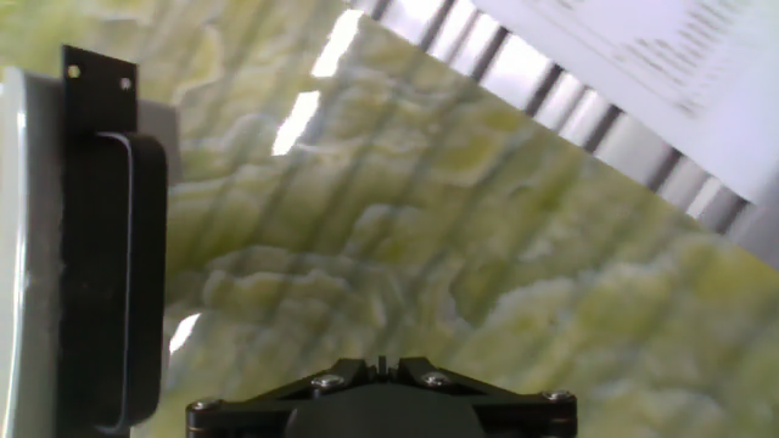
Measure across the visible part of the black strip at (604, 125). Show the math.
True size ≈ 2.9 cm
Edges: (587, 151), (617, 107)
Apparent size = √((617 - 587)² + (151 - 107)²) = 53 px
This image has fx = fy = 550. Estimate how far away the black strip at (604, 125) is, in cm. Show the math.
Distance from the camera = focal length × true size / apparent size = 550 × 2.9 / 53 = 30.1 cm
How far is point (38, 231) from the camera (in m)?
0.219
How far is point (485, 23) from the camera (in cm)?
33.6
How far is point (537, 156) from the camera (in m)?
0.325
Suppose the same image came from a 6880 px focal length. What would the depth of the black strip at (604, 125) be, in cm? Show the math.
Distance from the camera = focal length × true size / apparent size = 6880 × 2.9 / 53 = 376.5 cm
